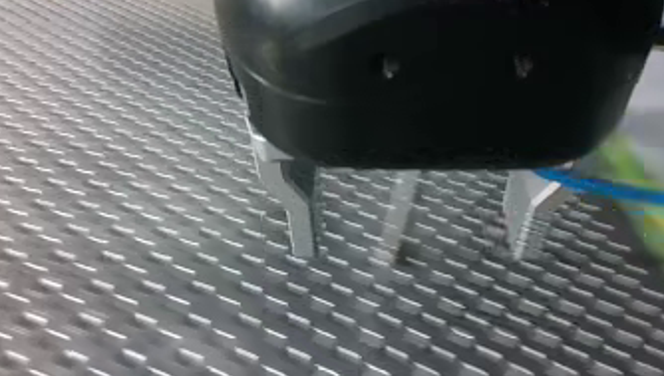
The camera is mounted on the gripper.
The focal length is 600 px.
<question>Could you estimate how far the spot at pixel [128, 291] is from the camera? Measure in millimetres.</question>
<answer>258 mm.</answer>
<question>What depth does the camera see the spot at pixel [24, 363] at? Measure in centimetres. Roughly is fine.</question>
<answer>22 cm, roughly.</answer>
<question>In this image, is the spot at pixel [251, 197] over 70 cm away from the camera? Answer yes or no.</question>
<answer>No</answer>
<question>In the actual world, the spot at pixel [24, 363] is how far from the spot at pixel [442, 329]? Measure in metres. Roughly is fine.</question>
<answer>My estimate is 0.16 m.</answer>
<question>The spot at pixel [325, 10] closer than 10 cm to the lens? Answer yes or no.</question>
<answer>Yes</answer>
